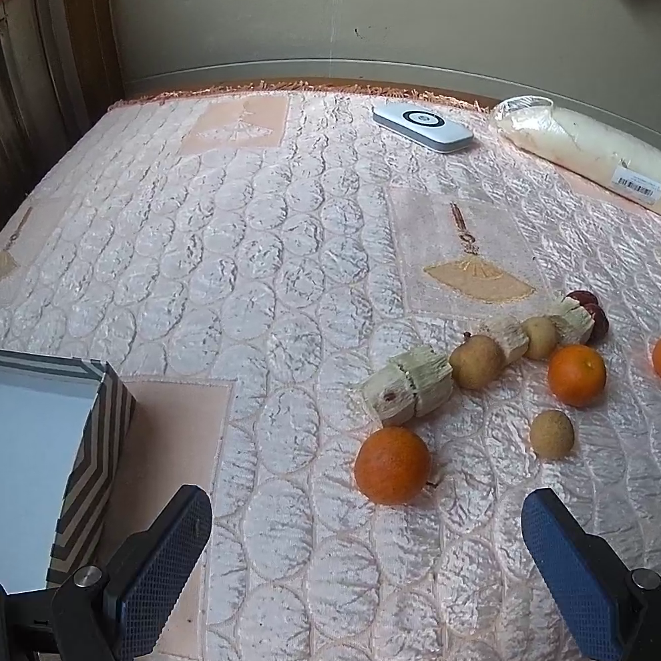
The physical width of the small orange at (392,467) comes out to 3 cm.
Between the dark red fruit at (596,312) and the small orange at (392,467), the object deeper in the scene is the dark red fruit.
